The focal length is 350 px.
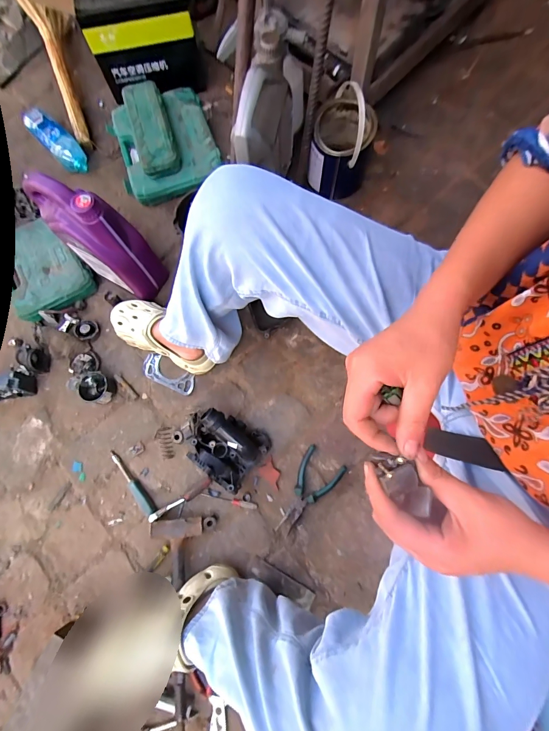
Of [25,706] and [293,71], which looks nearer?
[25,706]

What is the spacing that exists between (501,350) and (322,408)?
0.464 m

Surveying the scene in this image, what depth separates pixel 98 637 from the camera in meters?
0.595

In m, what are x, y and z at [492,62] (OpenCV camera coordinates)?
(0.606, -0.843, 0.959)

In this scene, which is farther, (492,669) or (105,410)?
(105,410)

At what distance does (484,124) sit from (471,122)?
0.105 feet

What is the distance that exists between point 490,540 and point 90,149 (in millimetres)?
1196

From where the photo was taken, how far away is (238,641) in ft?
1.530

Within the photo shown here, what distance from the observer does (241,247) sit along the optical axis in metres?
0.393

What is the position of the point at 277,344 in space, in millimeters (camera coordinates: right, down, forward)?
(8, -49, 802)

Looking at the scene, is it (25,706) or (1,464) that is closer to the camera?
(25,706)

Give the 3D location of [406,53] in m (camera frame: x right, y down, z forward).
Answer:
(0.318, -0.750, 0.829)

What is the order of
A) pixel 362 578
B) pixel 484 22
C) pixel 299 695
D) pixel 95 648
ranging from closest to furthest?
1. pixel 299 695
2. pixel 95 648
3. pixel 362 578
4. pixel 484 22

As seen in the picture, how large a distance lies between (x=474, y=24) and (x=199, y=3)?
78.8 cm

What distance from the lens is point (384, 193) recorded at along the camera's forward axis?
91.3 cm

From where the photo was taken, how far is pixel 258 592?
581mm

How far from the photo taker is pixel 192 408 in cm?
76.1

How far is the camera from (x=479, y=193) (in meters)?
0.874

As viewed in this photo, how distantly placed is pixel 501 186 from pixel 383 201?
651 mm

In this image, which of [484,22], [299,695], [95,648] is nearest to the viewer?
[299,695]

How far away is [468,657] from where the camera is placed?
28.5cm

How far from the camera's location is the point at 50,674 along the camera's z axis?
567 millimetres

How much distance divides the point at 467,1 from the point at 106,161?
100.2 cm
